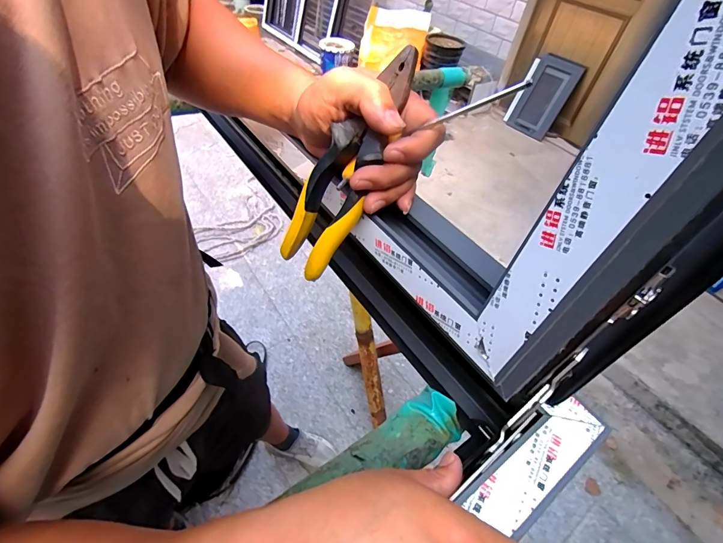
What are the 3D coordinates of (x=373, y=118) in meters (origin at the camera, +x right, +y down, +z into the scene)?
(0.009, -0.113, 0.268)

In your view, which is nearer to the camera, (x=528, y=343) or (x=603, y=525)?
(x=528, y=343)

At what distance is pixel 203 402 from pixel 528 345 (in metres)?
0.378

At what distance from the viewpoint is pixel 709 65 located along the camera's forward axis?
0.396 feet

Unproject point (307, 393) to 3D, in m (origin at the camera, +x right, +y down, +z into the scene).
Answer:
(-0.225, 0.512, 1.523)

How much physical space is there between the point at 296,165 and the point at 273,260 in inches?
66.15

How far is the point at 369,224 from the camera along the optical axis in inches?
12.42

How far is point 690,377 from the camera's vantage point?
1655 mm

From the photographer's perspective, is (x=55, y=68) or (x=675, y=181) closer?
(x=675, y=181)

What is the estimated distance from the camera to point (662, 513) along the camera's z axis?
1.360 meters

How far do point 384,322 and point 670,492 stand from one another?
1768mm

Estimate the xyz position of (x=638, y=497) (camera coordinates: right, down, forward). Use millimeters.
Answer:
(1056, 861, 1387)

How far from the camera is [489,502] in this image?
24.1cm

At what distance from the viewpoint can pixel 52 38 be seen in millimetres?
181

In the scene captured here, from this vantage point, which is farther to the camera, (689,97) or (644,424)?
(644,424)

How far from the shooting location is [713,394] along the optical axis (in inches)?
63.55

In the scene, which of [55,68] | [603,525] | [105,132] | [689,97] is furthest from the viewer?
[603,525]

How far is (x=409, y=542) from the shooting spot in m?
0.179

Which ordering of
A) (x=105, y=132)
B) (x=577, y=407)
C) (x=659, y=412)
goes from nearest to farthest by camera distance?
(x=105, y=132) < (x=577, y=407) < (x=659, y=412)

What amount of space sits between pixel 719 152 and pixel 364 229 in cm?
23.2

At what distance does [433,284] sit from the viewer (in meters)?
0.272

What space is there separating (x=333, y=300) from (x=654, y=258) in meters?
1.713

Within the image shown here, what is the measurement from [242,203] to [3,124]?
2262 mm
